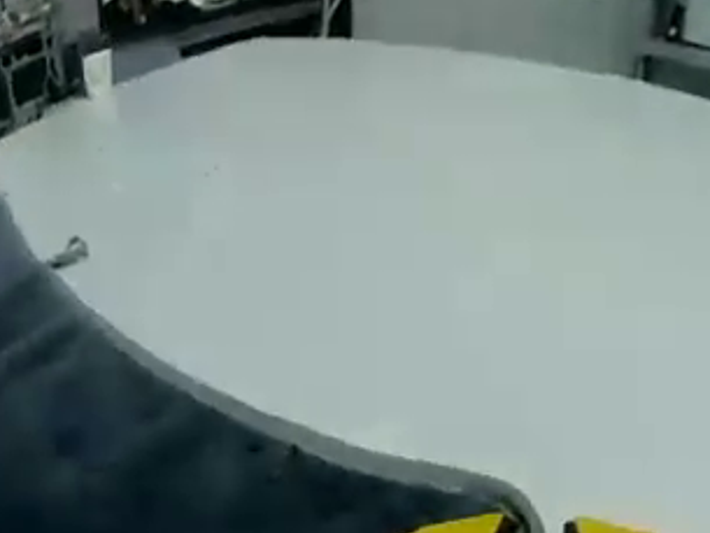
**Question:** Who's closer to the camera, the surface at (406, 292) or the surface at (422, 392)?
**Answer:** The surface at (422, 392).

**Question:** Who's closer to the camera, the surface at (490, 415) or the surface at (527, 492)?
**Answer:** The surface at (527, 492).

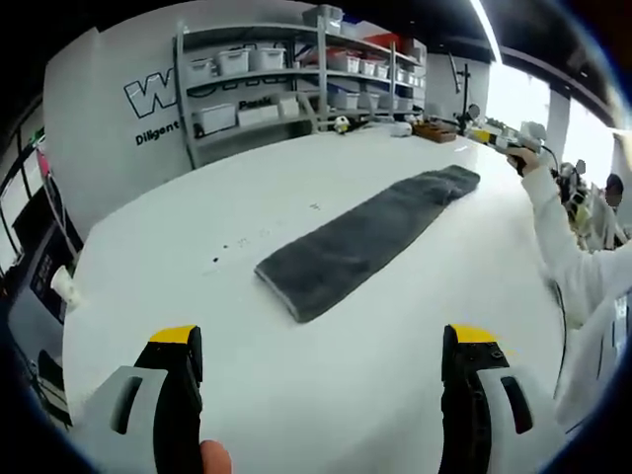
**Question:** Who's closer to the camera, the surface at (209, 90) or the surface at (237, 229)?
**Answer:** The surface at (237, 229).

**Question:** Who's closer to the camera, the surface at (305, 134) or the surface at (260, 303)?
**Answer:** The surface at (260, 303).

